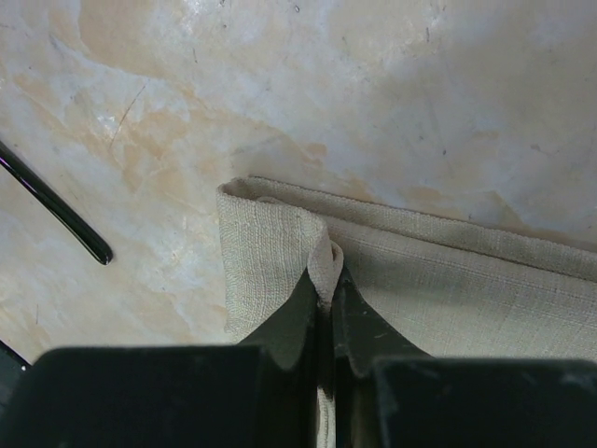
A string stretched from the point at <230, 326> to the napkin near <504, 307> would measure 11 centimeters.
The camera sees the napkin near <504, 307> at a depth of 13 centimeters.
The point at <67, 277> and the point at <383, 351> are 20 centimeters apart.
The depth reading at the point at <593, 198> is 11 centimeters.
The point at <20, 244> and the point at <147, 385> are 23 centimeters apart.
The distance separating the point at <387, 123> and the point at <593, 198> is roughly 6 centimeters.
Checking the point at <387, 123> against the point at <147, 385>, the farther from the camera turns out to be the point at <387, 123>.
